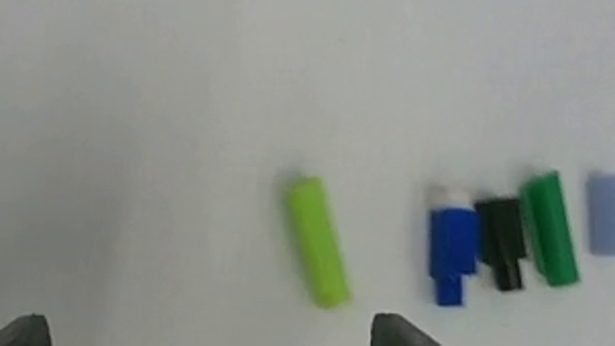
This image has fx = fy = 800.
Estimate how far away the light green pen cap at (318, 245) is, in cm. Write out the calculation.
Actual size ≈ 4.0 cm
Opposite edges: (299, 180), (336, 305)
Apparent size = sqrt((336 - 299)^2 + (305 - 180)^2) = 130 px
Distance = focal length * actual size / apparent size = 800 * 4.0 / 130 = 24.6 cm
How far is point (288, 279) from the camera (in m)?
0.251
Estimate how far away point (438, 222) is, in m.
0.267
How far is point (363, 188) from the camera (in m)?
0.265
